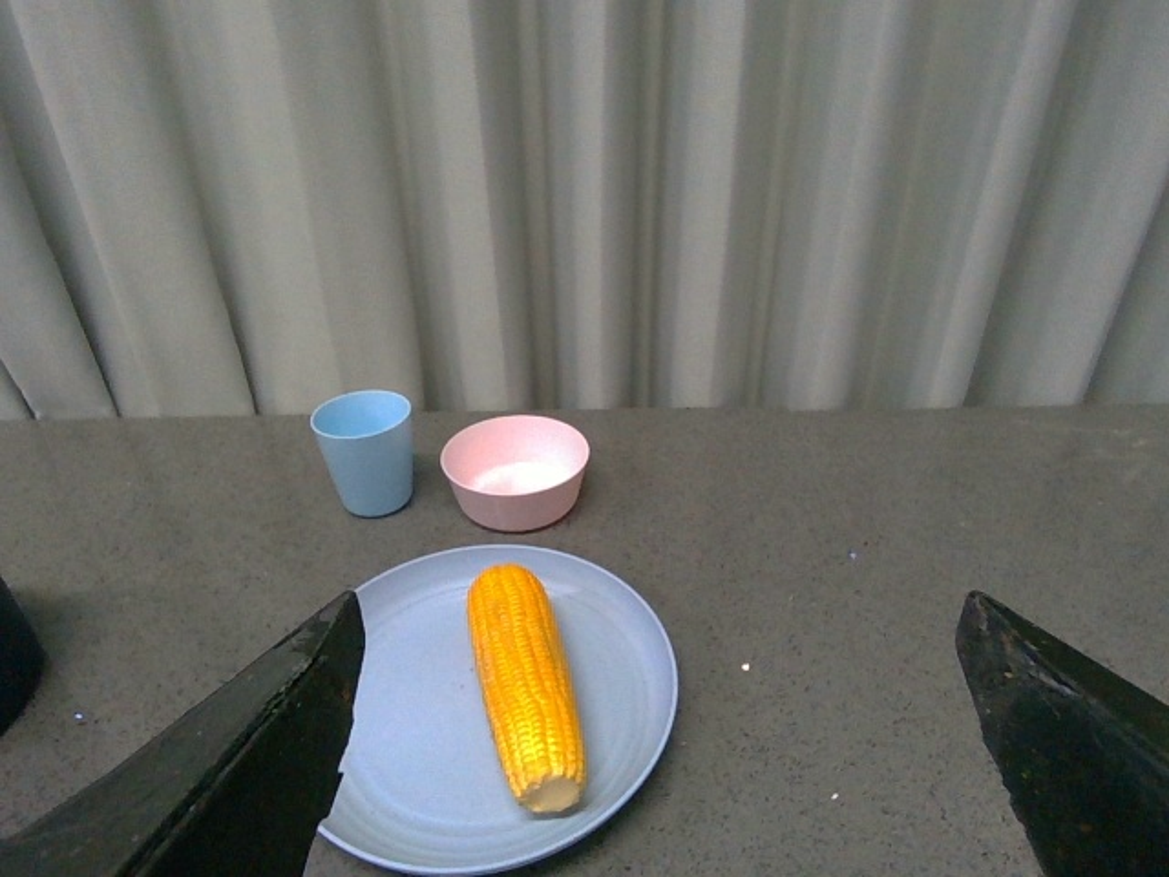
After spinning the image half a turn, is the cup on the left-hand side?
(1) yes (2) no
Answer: 2
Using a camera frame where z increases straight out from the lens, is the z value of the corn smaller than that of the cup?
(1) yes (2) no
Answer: 1
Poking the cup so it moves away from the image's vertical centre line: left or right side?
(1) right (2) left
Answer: 1
